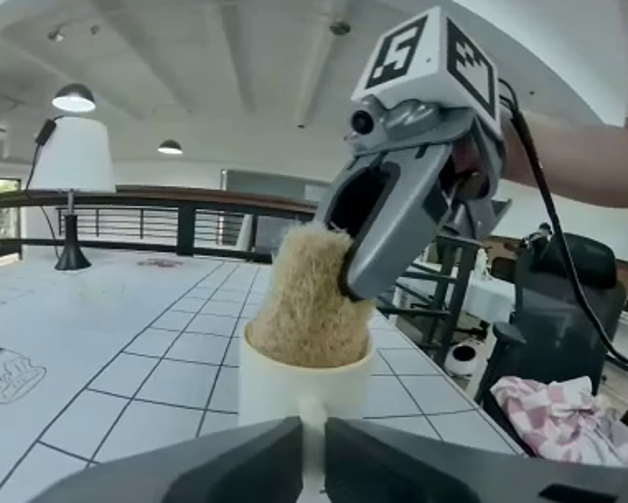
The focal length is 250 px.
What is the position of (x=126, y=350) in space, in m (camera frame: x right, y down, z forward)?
(-0.217, 0.106, 0.229)

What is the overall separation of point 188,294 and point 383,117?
1.449 feet

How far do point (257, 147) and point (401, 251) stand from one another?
7082 millimetres

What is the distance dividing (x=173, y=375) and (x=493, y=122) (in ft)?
1.10

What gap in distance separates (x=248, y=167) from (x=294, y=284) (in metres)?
7.07

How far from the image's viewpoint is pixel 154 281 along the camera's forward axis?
50.0cm

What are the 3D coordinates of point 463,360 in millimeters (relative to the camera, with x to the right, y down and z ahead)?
(1238, 850, 1722)

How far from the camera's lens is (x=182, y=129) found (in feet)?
19.15

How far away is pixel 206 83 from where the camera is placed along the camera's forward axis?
14.803 ft

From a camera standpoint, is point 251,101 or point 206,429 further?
point 251,101

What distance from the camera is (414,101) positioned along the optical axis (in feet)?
0.49

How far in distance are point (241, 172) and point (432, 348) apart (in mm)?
6716

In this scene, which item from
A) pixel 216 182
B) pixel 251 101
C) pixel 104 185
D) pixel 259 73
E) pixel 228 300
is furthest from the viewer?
pixel 216 182

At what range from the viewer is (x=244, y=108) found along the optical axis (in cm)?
563.7

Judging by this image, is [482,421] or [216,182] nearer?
[482,421]

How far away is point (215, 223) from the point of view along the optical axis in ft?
22.09

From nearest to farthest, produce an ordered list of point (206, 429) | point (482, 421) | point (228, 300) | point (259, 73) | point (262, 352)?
point (262, 352) → point (206, 429) → point (482, 421) → point (228, 300) → point (259, 73)

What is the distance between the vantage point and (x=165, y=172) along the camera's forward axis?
238.84 inches

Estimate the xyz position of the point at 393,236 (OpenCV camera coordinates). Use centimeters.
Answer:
(4.0, -0.8, 12.5)

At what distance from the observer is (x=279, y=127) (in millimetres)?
6386

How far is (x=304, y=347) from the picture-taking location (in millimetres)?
123

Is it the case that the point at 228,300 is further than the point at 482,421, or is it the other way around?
the point at 228,300

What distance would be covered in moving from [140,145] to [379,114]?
301.36 inches
